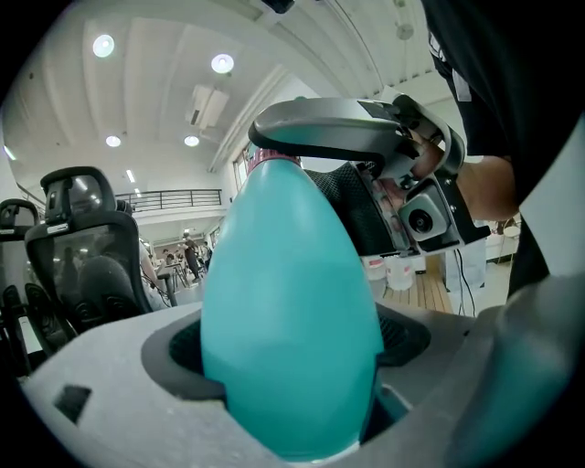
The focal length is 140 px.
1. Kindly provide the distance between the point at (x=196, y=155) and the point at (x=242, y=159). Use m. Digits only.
2.16
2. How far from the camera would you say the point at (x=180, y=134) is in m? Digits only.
3.58
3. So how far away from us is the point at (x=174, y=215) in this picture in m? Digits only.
4.23
